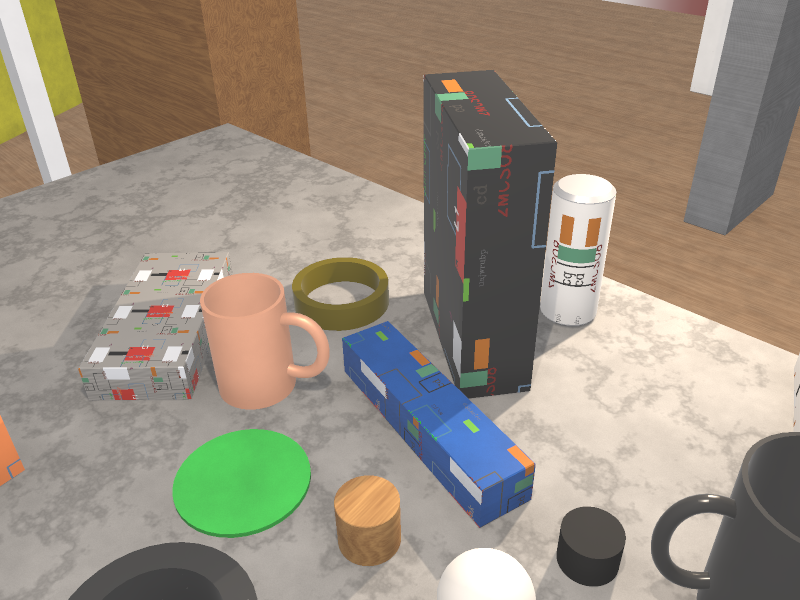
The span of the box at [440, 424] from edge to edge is 6 cm.
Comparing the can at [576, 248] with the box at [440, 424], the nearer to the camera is the box.
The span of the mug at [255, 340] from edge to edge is 9 cm.
